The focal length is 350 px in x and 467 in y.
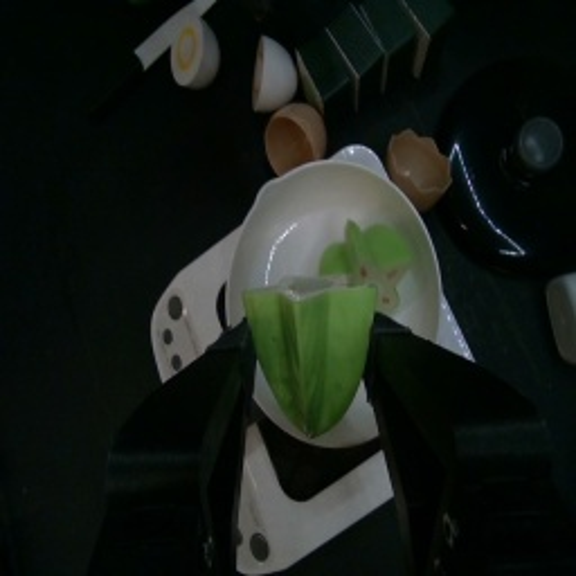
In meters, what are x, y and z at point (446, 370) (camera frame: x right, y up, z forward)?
(0.041, -0.016, 0.091)

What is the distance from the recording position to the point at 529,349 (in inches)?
8.34

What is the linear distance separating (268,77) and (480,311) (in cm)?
17.1

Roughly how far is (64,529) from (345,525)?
0.648 ft

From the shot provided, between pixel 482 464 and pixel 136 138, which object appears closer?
pixel 482 464

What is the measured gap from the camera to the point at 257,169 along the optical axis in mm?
251

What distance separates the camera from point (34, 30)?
0.31 meters

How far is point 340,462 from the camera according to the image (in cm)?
20.8

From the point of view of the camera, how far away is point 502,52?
0.23 m

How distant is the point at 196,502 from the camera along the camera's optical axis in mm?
71

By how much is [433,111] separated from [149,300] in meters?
0.22

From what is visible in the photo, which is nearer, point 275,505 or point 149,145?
point 275,505

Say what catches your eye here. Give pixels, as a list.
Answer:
- white pan [289, 228]
- green starfruit [313, 363]

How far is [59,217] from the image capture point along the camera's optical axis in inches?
10.94

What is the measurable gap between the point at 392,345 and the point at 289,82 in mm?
166

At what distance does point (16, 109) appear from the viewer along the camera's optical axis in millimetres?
303

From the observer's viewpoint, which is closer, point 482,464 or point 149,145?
point 482,464

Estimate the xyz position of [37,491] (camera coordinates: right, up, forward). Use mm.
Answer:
(-181, -110, 253)
